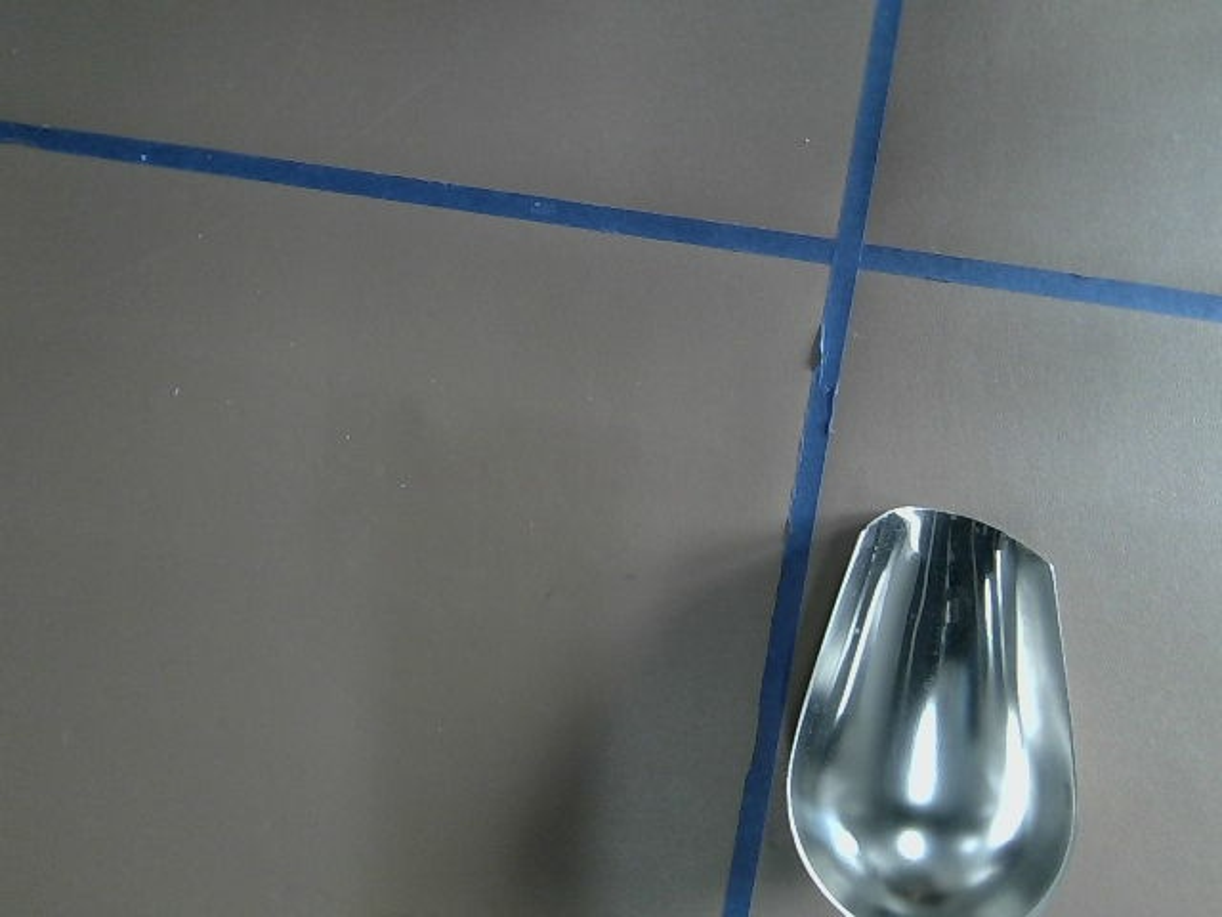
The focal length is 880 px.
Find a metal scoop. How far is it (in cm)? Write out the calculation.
Location: (930, 765)
Endpoints: (802, 712), (1068, 712)
Apparent span = 1068 - 802 = 266 px
Real span ≈ 9.6 cm
Depth = focal length · real span / apparent span = 880 · 9.6 / 266 = 31.8 cm
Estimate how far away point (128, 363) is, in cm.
36.6
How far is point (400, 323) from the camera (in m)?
0.359
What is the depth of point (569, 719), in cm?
35.4
